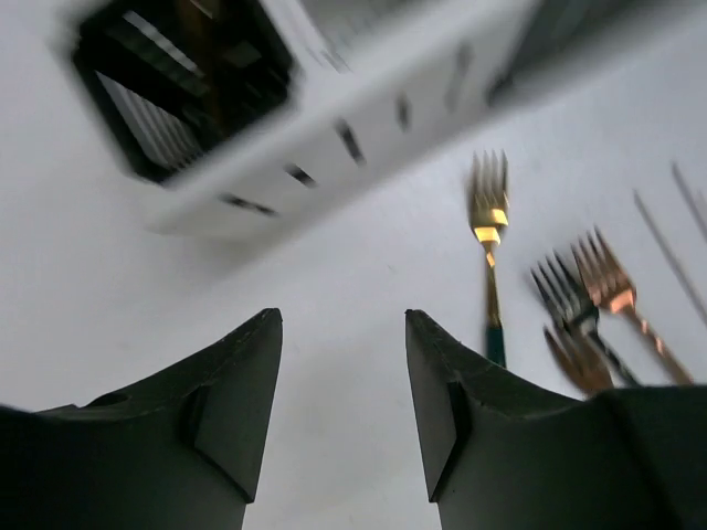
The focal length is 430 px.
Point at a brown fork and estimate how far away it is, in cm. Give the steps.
Position in the image: (576, 356)
Endpoints: (562, 369), (592, 348)
Apparent size = √((592 − 562)² + (369 − 348)²) = 37 px
True size ≈ 2.3 cm
Depth = focal length × true size / apparent size = 430 × 2.3 / 37 = 26.7 cm
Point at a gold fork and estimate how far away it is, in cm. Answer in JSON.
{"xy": [608, 282], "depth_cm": 28.0}
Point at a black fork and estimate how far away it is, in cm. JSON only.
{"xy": [570, 306], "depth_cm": 28.2}
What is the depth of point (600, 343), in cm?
28.1
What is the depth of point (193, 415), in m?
0.073
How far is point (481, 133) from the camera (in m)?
0.289
